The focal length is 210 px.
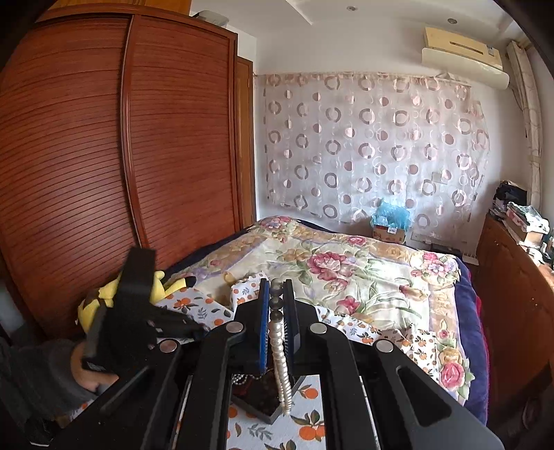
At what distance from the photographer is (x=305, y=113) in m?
1.836

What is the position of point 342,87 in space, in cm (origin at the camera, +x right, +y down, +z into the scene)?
(61.2, -134.7, 155.5)

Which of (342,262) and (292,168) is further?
(292,168)

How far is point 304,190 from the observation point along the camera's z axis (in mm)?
2183

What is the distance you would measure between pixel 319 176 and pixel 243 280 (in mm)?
1483

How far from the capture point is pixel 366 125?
5.286ft

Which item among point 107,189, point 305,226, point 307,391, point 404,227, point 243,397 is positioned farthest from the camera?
point 404,227

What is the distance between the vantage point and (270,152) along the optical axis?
86.28 inches

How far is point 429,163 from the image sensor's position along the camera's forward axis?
1.435 m

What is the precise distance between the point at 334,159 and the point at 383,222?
75.0 centimetres

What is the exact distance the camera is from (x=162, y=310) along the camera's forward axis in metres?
0.216

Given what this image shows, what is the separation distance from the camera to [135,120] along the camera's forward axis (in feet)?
2.252

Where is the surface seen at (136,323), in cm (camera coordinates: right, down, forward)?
(-10.1, 6.5, 12.0)

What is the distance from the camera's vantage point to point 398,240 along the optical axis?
5.256 ft

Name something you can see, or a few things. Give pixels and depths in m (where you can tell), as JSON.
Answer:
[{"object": "yellow plush toy", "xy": [89, 315]}, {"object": "pearl necklace", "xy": [279, 346]}, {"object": "box", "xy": [267, 398], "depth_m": 0.243}, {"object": "wooden wardrobe", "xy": [104, 156], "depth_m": 0.637}]

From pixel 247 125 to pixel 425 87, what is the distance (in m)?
1.829

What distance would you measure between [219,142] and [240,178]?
312 millimetres

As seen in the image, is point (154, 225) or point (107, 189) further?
point (154, 225)
